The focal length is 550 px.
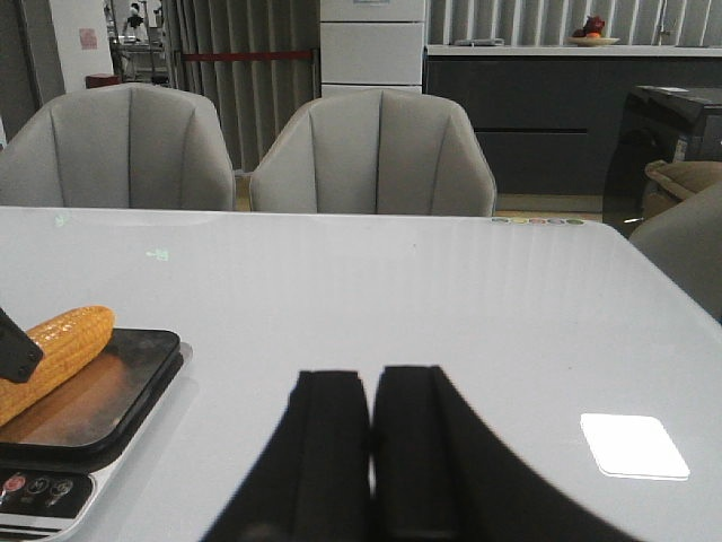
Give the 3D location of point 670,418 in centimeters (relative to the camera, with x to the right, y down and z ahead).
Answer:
(24.0, 12.3, 43.0)

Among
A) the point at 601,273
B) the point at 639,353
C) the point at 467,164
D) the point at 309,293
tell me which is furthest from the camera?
the point at 467,164

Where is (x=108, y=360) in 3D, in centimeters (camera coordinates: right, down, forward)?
(-18.7, 7.8, 42.2)

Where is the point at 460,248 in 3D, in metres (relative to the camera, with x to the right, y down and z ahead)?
(0.141, -0.012, 0.756)

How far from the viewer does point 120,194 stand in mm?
1214

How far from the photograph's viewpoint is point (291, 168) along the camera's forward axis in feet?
3.719

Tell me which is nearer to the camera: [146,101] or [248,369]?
[248,369]

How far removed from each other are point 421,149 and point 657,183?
0.872 metres

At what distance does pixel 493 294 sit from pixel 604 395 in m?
0.192

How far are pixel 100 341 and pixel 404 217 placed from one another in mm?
547

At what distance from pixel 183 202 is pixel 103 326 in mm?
778

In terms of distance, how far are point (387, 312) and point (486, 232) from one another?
0.297 m

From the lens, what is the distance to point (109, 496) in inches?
13.76

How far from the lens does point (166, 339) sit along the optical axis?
17.80 inches

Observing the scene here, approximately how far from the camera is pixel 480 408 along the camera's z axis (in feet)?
1.435

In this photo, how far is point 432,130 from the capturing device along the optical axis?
1.125 meters

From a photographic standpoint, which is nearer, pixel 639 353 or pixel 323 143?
pixel 639 353

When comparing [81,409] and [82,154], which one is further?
[82,154]

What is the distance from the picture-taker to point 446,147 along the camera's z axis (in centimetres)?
110.5

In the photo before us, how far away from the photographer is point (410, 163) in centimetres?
114.6

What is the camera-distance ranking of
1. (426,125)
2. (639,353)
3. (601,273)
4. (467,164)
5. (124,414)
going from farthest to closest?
(426,125)
(467,164)
(601,273)
(639,353)
(124,414)

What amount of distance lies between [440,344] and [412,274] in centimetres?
16.3

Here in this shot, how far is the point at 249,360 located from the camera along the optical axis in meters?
0.496
